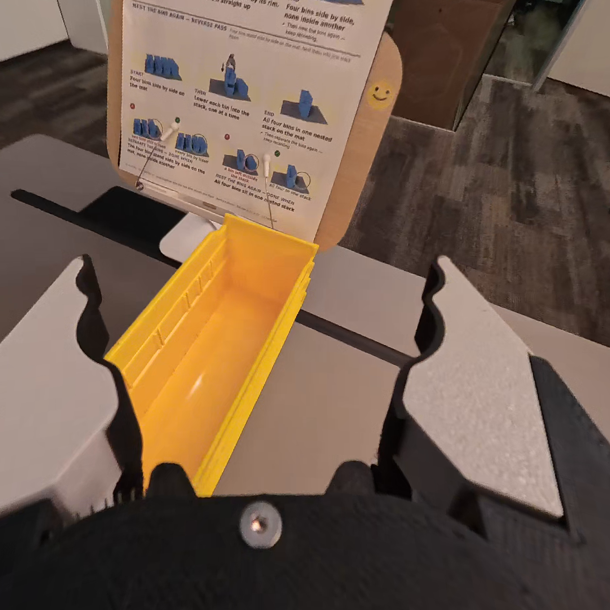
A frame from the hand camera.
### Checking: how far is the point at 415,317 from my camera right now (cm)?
56.3 cm.

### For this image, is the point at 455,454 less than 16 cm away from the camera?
Yep.

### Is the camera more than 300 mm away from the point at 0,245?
Yep.

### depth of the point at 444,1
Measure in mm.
1989 mm.

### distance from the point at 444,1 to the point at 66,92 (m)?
2.464 m.

